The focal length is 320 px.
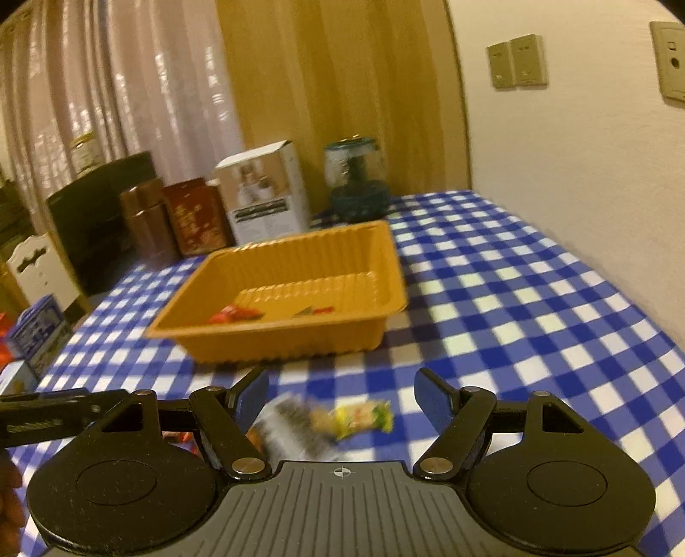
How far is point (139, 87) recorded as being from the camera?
111.6 centimetres

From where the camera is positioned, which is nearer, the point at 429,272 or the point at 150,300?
the point at 429,272

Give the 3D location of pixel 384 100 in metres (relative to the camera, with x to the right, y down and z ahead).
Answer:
(0.090, -0.420, 0.593)

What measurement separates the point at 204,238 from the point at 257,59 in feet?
1.323

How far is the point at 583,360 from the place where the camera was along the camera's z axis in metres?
0.234

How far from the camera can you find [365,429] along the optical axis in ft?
0.768

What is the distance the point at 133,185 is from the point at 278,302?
748 mm

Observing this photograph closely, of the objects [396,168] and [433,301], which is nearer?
[433,301]

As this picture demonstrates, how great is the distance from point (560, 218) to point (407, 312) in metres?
0.302

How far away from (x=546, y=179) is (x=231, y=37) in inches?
26.46

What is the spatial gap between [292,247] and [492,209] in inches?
15.89

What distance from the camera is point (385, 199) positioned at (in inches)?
23.79

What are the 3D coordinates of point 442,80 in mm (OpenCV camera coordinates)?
(222, -479, 570)

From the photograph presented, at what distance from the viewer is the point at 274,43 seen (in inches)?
19.93

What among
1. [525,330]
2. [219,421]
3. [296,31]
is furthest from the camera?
[296,31]

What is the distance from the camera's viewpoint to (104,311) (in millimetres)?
504

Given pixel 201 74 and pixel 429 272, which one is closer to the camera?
pixel 429 272

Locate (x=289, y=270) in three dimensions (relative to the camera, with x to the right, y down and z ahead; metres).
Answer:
(-0.075, -0.037, 0.454)

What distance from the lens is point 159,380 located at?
1.067ft

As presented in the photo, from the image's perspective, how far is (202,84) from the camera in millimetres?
1184

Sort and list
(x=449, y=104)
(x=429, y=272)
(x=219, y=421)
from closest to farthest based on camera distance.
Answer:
(x=219, y=421), (x=429, y=272), (x=449, y=104)

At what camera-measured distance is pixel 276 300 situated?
431mm

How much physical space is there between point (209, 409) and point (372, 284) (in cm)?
35.0
